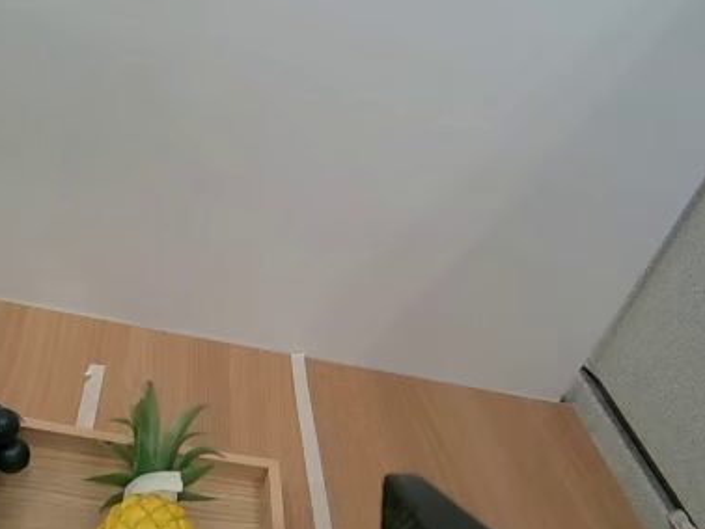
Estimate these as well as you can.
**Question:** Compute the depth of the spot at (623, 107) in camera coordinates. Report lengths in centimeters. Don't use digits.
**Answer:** fifty-six centimetres

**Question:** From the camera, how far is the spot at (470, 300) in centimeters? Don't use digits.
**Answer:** sixty-two centimetres

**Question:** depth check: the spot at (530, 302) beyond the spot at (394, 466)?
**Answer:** yep

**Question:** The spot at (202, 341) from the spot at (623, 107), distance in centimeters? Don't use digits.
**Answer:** thirty-seven centimetres

